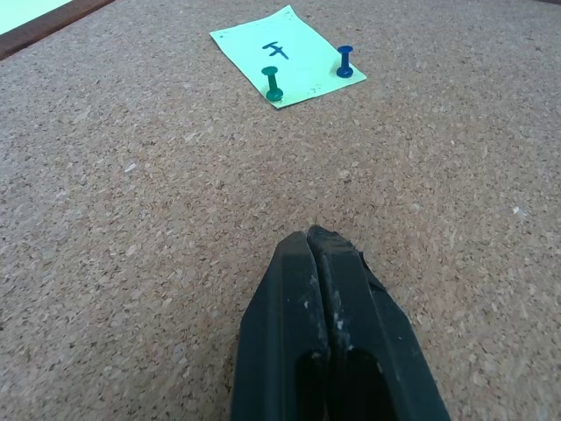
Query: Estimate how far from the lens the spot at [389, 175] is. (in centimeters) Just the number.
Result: 12.4
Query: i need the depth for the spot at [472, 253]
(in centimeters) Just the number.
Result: 10.6
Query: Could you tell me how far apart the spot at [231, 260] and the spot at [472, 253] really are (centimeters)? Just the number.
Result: 7.4
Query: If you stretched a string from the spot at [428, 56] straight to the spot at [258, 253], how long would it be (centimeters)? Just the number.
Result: 13.8
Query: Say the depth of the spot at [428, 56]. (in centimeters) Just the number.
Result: 17.1
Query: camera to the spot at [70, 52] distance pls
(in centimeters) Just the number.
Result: 17.6
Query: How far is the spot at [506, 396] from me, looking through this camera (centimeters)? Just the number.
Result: 8.3
